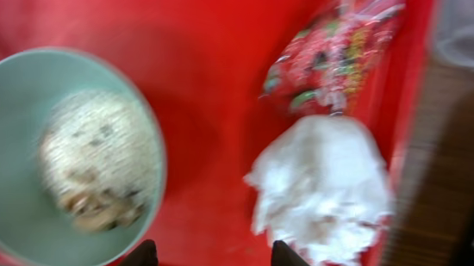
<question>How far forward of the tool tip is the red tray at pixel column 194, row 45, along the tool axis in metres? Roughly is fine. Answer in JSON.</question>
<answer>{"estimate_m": 0.12}</answer>
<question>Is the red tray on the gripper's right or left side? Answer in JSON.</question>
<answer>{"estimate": "left"}</answer>
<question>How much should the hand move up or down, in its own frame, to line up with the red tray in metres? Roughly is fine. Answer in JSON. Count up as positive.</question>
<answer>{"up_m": 0.06}</answer>
